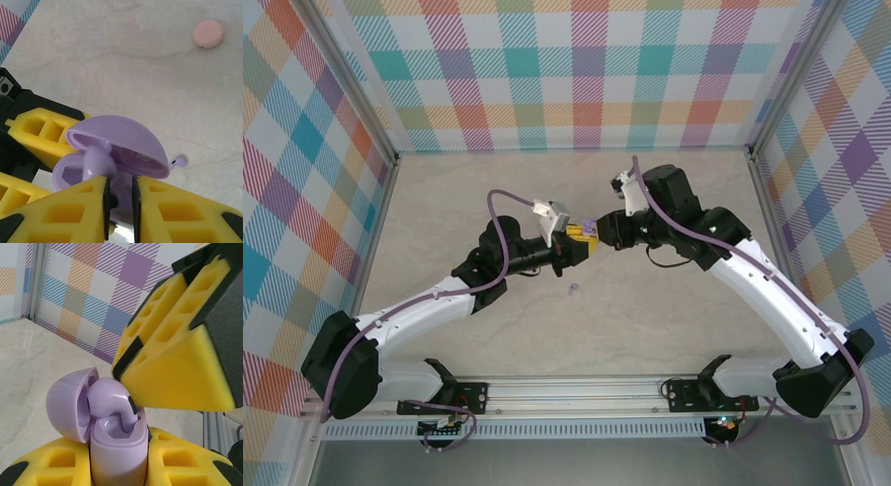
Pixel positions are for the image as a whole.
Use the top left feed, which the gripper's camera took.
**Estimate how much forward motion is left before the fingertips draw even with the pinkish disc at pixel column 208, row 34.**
Around 33.4 cm to go.

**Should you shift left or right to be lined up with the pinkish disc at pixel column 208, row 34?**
I'd say right.

